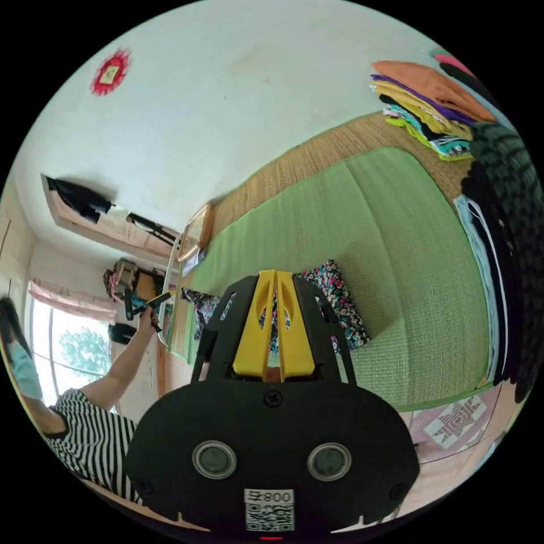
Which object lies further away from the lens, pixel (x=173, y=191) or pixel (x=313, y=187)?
Pixel (x=173, y=191), it's more distant.

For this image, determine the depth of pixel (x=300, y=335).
About 7.3 cm from the camera.

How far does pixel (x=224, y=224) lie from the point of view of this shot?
Looks like 79.2 cm.

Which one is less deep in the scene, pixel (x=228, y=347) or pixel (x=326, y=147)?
Closer: pixel (x=228, y=347)

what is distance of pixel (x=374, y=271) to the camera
Pixel (x=374, y=271) sits about 30.4 cm away.

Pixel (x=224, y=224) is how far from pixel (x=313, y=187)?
Approximately 50.6 cm.

